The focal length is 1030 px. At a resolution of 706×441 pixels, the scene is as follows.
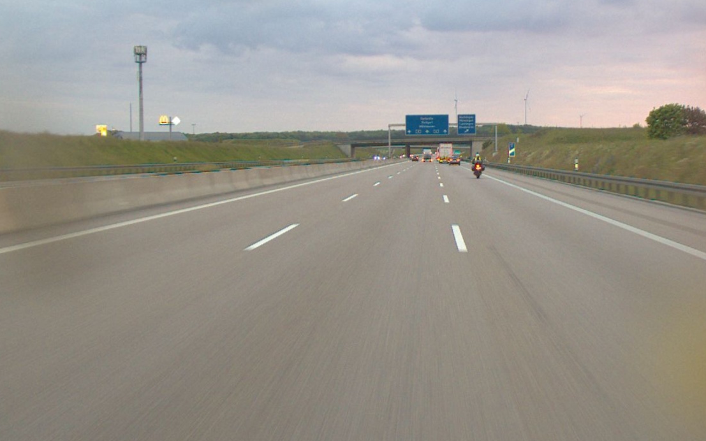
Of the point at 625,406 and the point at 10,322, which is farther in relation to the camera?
the point at 10,322

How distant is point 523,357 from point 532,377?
2.38ft

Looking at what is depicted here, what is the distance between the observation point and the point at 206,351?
833 cm

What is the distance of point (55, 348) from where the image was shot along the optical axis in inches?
333

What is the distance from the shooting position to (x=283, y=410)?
21.0ft

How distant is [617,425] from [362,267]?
8.64 meters

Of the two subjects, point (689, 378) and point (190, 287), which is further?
point (190, 287)

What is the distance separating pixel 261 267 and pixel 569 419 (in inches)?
345

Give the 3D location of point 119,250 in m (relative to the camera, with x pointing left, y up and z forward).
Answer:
(3.67, -0.44, 16.78)

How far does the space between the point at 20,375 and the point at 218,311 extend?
9.94 ft

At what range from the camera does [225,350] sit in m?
8.30

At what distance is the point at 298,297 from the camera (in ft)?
37.2

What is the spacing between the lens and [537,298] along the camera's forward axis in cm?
1121

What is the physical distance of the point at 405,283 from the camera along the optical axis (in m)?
12.5

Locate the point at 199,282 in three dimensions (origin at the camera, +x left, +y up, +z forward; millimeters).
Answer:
(1817, -704, 12635)

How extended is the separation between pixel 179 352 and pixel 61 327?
1.73 metres

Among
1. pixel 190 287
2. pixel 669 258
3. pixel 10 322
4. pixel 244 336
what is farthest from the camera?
pixel 669 258

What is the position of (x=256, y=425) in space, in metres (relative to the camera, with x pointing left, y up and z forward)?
(0.54, -1.11, 6.02)

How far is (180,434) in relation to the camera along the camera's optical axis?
5847mm

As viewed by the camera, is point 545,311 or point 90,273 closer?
point 545,311

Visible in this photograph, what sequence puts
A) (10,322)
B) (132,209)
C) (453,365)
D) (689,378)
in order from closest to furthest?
(689,378), (453,365), (10,322), (132,209)

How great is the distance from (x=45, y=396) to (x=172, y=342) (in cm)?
191

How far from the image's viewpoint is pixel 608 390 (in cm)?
679
